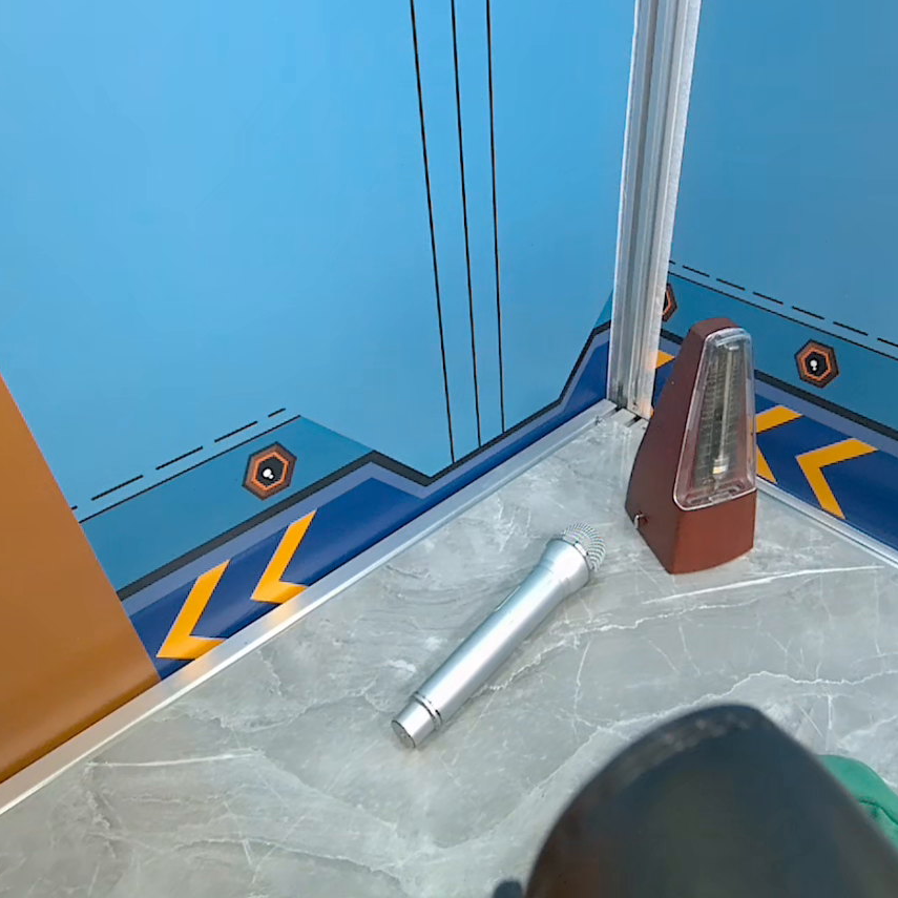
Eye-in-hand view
- how long is the thing, the brown metronome
(in centimetres)
- 20.5 cm
- Do you know how wide the brown metronome is in centimetres?
- 10.0 cm
- Estimate how far from the lens the brown metronome is. (in centimetres)
- 62.1 cm
- Guess how far the silver microphone is from the lens. (in centimetres)
- 60.0 cm
